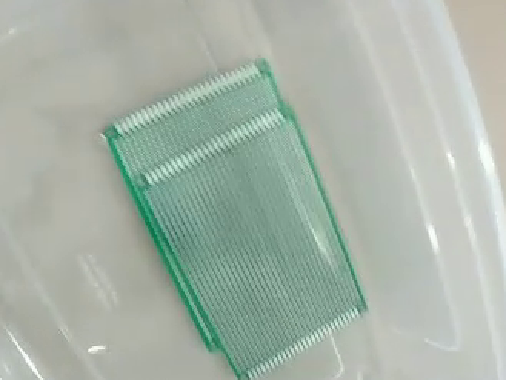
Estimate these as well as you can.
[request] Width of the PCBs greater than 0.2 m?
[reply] nope
